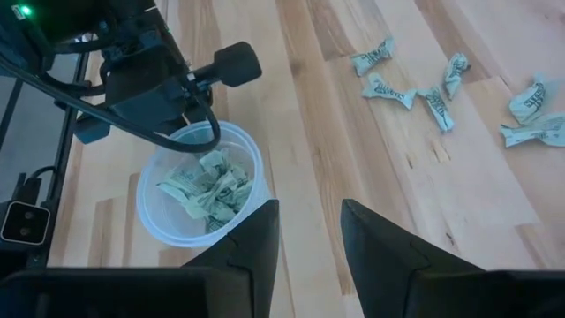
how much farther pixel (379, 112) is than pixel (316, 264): 0.050 m
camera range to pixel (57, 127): 0.419 m
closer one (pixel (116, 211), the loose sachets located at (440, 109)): the loose sachets located at (440, 109)
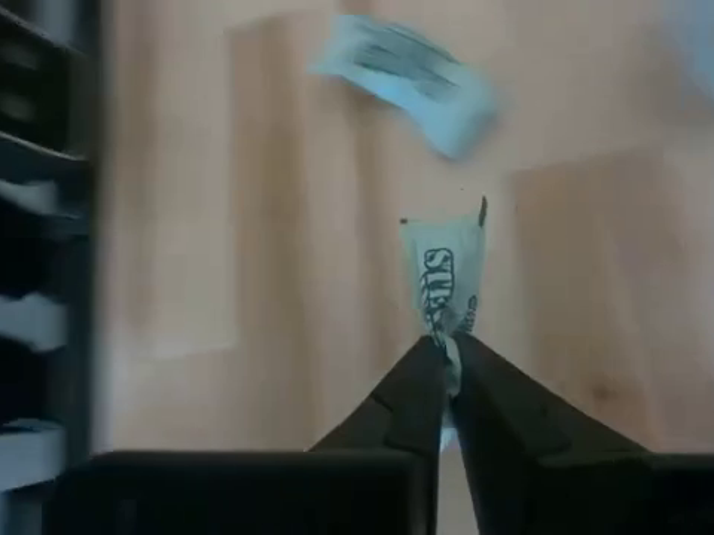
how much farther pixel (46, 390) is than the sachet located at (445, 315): 0.057 m
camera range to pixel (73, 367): 0.180 m
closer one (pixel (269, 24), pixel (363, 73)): pixel (363, 73)
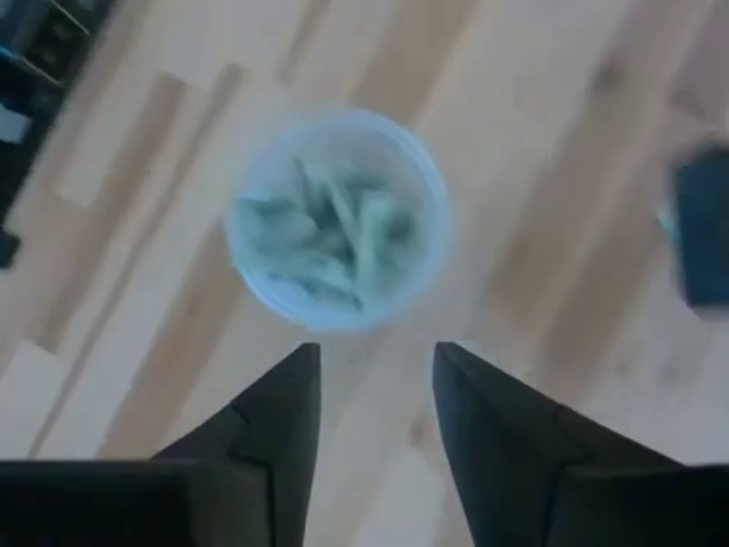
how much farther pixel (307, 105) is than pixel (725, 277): 0.174 m
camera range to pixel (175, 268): 0.328 m
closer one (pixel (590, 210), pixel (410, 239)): pixel (410, 239)
